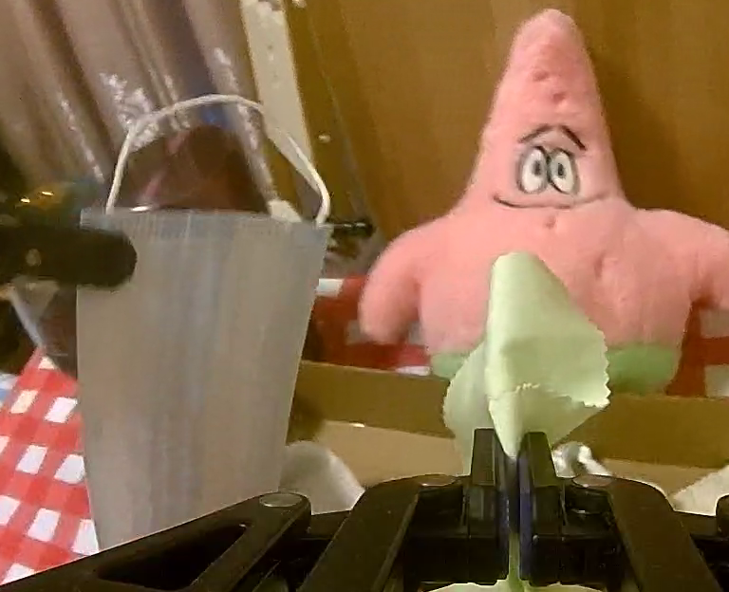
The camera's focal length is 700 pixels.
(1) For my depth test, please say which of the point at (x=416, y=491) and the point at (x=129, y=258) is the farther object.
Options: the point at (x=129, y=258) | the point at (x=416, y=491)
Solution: the point at (x=129, y=258)
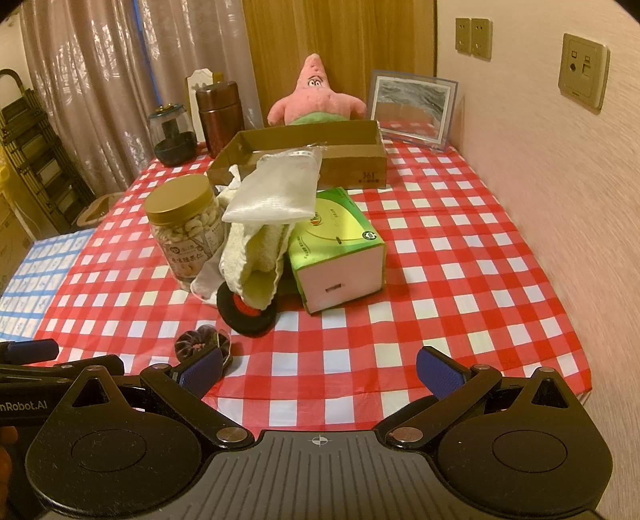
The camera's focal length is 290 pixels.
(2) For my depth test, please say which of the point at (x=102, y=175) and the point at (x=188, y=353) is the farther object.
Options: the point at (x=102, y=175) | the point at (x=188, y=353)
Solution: the point at (x=102, y=175)
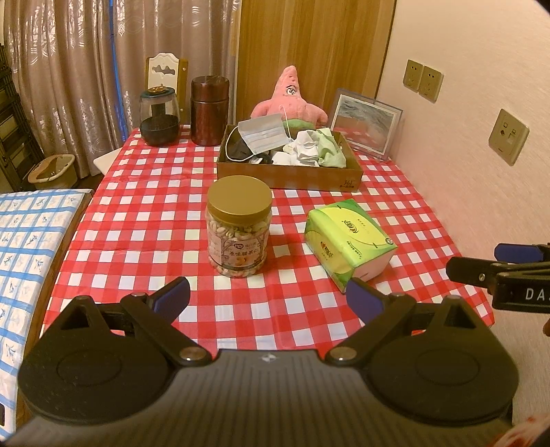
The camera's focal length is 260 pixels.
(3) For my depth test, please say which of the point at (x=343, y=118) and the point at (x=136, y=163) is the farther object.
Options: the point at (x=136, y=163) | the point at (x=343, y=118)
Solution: the point at (x=343, y=118)
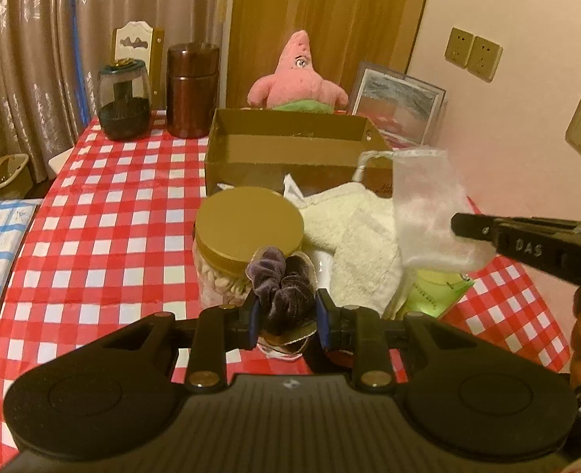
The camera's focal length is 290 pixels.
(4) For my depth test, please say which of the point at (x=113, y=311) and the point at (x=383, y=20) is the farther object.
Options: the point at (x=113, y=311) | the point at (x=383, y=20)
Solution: the point at (x=383, y=20)
